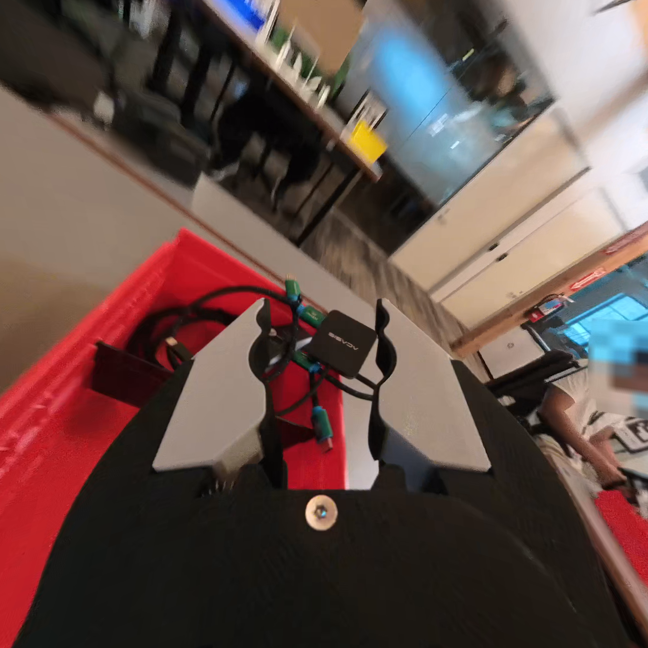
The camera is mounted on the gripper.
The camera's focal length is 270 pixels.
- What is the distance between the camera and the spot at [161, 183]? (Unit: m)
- 0.470 m.
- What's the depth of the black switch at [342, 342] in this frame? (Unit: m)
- 0.290 m.
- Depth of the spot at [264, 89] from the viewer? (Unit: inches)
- 53.1 in.
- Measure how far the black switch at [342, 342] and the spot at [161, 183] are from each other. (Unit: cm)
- 43.7 cm.
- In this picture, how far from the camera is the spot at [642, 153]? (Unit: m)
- 3.126 m.
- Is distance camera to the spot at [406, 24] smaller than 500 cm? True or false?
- True.
